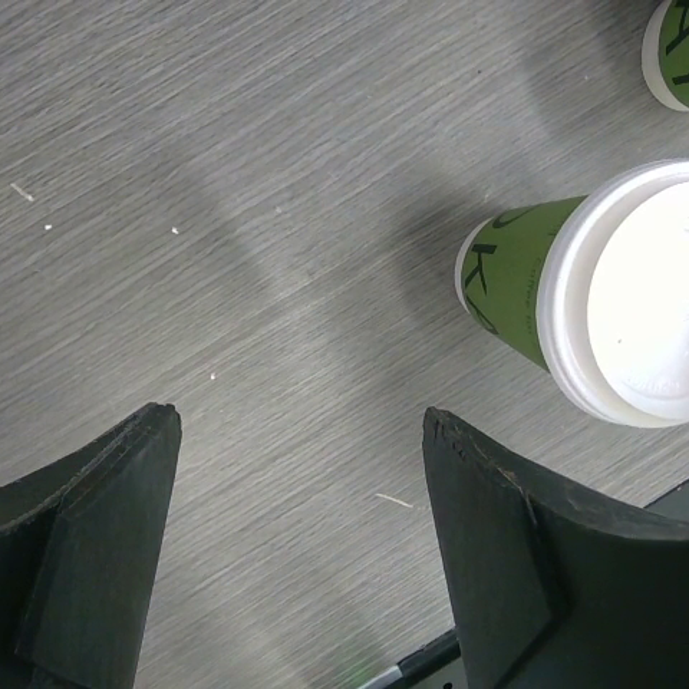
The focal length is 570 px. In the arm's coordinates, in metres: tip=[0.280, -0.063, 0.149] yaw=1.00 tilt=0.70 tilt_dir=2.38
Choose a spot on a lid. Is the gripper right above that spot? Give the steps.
Lid: pixel (678, 300)
Going straight down, the gripper lands at: (256, 330)
Error right in the image: about 0.126 m
Error up in the image: about 0.028 m
Image right, in the arm's axes = (cos(yaw), sin(yaw)) = (cos(1.00), sin(1.00)) = (0.540, 0.841)
Image up, in the arm's axes = (-sin(yaw), cos(yaw)) = (-0.841, 0.540)
Move = error right * image right + error up * image up = 0.126 * (0.540, 0.841) + 0.028 * (-0.841, 0.540) = (0.044, 0.121) m
New position = tip + move = (0.280, -0.063) + (0.044, 0.121) = (0.324, 0.058) m
Length of the move = sqrt(0.044^2 + 0.121^2) = 0.129 m
Lined up (within 0.02 m)? 0.129 >= 0.02, so no
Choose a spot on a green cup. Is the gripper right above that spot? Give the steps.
Green cup: pixel (503, 257)
Going straight down, the gripper lands at: (256, 330)
Error right in the image: about 0.097 m
Error up in the image: about 0.039 m
Image right, in the arm's axes = (cos(yaw), sin(yaw)) = (cos(1.00), sin(1.00)) = (0.540, 0.841)
Image up, in the arm's axes = (-sin(yaw), cos(yaw)) = (-0.841, 0.540)
Move = error right * image right + error up * image up = 0.097 * (0.540, 0.841) + 0.039 * (-0.841, 0.540) = (0.020, 0.103) m
New position = tip + move = (0.280, -0.063) + (0.020, 0.103) = (0.300, 0.040) m
Length of the move = sqrt(0.020^2 + 0.103^2) = 0.105 m
Lined up (within 0.02 m)? 0.105 >= 0.02, so no
